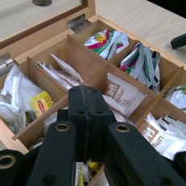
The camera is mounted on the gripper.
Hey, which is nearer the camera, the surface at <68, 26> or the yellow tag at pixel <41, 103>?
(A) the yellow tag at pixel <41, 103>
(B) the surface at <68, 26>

A

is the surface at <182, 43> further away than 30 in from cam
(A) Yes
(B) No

B

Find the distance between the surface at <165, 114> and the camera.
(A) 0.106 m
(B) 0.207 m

B

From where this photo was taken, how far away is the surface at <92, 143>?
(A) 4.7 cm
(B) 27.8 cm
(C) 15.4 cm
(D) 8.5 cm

D

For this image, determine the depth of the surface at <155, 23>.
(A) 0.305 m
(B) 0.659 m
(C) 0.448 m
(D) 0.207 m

C

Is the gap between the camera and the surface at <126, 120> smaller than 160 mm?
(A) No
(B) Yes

A

